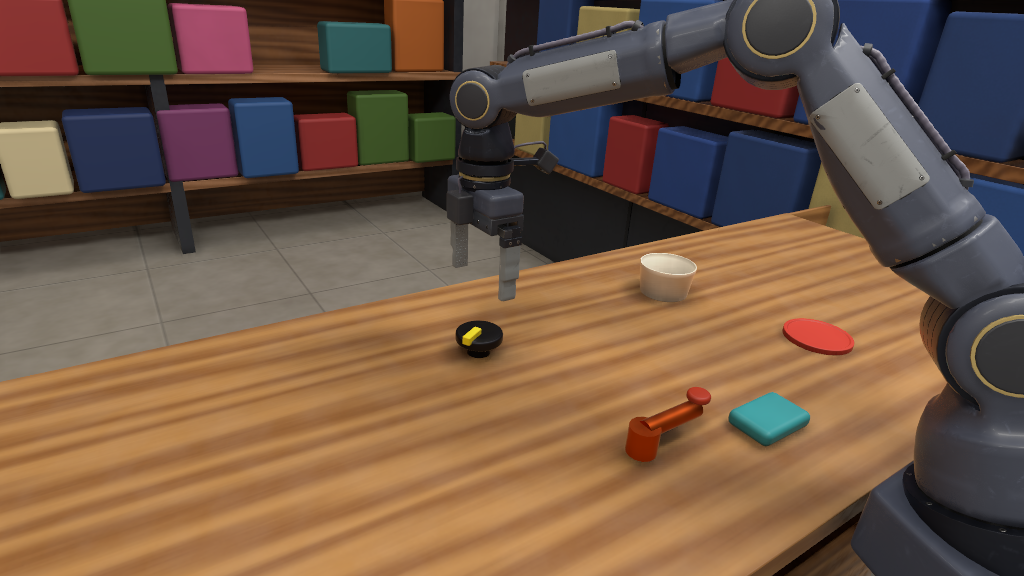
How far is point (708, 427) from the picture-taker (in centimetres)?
74.0

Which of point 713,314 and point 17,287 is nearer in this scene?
point 713,314

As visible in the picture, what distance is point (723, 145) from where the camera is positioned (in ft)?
6.918

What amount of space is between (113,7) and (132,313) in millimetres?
1278

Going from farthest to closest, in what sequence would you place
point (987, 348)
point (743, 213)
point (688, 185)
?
point (688, 185) → point (743, 213) → point (987, 348)

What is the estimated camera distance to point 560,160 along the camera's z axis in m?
2.822

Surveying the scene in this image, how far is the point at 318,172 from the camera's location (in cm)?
328.8

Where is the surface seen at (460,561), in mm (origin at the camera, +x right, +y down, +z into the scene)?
(-47, 247, 543)

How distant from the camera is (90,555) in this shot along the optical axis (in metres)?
0.527

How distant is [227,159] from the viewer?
3.002 metres

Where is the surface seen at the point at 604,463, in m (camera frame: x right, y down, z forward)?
(0.103, 0.196, 0.671)

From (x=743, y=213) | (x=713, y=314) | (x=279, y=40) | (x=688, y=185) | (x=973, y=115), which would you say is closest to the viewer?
(x=713, y=314)

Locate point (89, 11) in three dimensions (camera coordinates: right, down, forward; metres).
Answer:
(-1.736, -1.136, 2.466)

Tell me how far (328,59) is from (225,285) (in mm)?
1250

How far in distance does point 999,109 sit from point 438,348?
145.0 cm

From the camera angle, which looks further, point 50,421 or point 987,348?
point 50,421

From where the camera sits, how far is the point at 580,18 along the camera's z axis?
252.5 centimetres

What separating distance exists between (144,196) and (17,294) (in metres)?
0.837

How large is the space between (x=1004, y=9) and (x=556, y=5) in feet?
5.386

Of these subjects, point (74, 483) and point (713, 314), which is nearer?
point (74, 483)

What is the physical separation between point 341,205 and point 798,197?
2869 millimetres

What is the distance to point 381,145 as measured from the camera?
11.179 ft

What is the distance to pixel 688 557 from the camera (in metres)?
0.561
